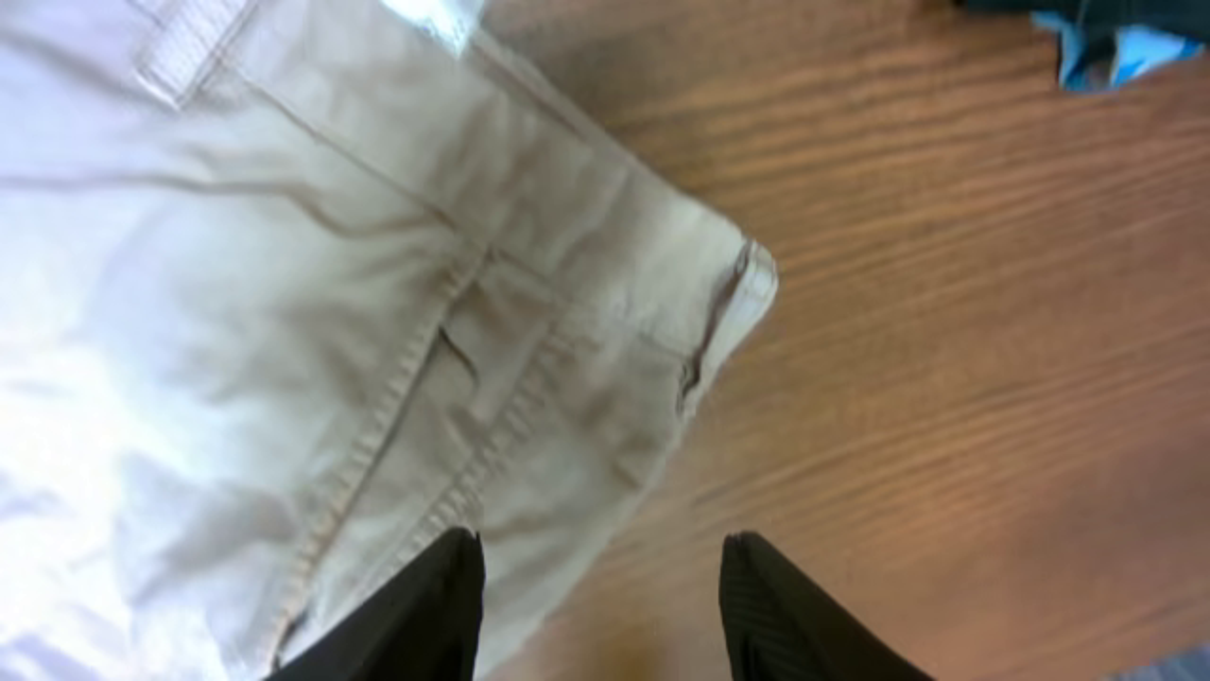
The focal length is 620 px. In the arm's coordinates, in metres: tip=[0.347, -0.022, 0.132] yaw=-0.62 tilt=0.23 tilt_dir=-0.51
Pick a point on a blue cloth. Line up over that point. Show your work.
Blue cloth: at (1148, 48)
Where the gripper would land: (514, 285)
Error right in the picture ≈ 0.203 m
Error up in the picture ≈ 0.079 m
Picture right, in the arm's axes = (cos(yaw), sin(yaw)) = (cos(-0.62), sin(-0.62)) = (0.814, -0.581)
Picture up, in the arm's axes = (-sin(yaw), cos(yaw)) = (0.581, 0.814)
Move = error right · picture right + error up · picture up = 0.203 · (0.814, -0.581) + 0.079 · (0.581, 0.814) = (0.211, -0.054) m
Goal = tip + move = (0.347, -0.022) + (0.211, -0.054) = (0.558, -0.076) m
Distance to move = √(0.211² + (-0.054)²) = 0.218 m
Lined up to begin with (within 0.02 m)? 0.218 ≥ 0.02, so no
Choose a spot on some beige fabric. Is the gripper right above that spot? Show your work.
Beige fabric: at (375, 313)
Where the gripper would land: (514, 285)
Error right in the picture ≈ -0.048 m
Error up in the picture ≈ -0.006 m
Picture right, in the arm's axes = (cos(yaw), sin(yaw)) = (cos(-0.62), sin(-0.62)) = (0.814, -0.581)
Picture up, in the arm's axes = (-sin(yaw), cos(yaw)) = (0.581, 0.814)
Move = error right · picture right + error up · picture up = -0.048 · (0.814, -0.581) + (-0.006) · (0.581, 0.814) = (-0.043, 0.023) m
Goal = tip + move = (0.347, -0.022) + (-0.043, 0.023) = (0.304, 0.001) m
Distance to move = √((-0.043)² + 0.023²) = 0.049 m
Lined up (within 0.02 m)? 0.049 ≥ 0.02, so no
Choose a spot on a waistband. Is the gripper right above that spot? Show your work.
Waistband: at (464, 129)
Where the gripper would land: (514, 285)
Error right in the picture ≈ -0.013 m
Error up in the picture ≈ 0.053 m
Picture right, in the arm's axes = (cos(yaw), sin(yaw)) = (cos(-0.62), sin(-0.62)) = (0.814, -0.581)
Picture up, in the arm's axes = (-sin(yaw), cos(yaw)) = (0.581, 0.814)
Move = error right · picture right + error up · picture up = -0.013 · (0.814, -0.581) + 0.053 · (0.581, 0.814) = (0.020, 0.051) m
Goal = tip + move = (0.347, -0.022) + (0.020, 0.051) = (0.367, 0.029) m
Distance to move = √(0.020² + 0.051²) = 0.055 m
Lined up (within 0.02 m)? 0.055 ≥ 0.02, so no
